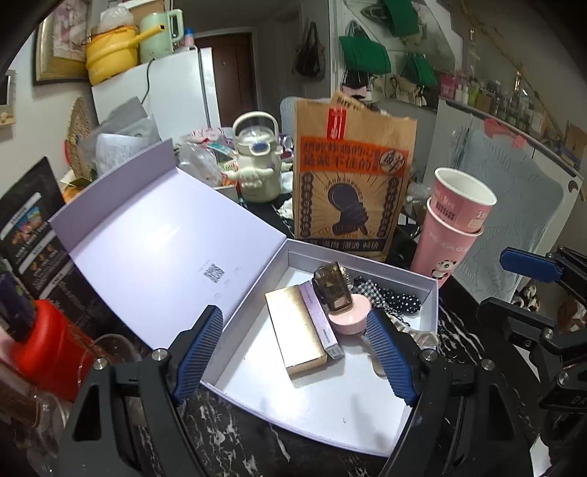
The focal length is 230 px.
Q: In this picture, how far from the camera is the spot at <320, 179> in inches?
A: Around 10.6 inches
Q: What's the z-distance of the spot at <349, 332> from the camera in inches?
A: Around 9.5 inches
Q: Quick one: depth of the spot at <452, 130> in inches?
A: Around 42.8 inches
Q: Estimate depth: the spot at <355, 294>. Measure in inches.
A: Around 10.1 inches
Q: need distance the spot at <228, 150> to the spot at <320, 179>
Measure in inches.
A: Around 19.7 inches
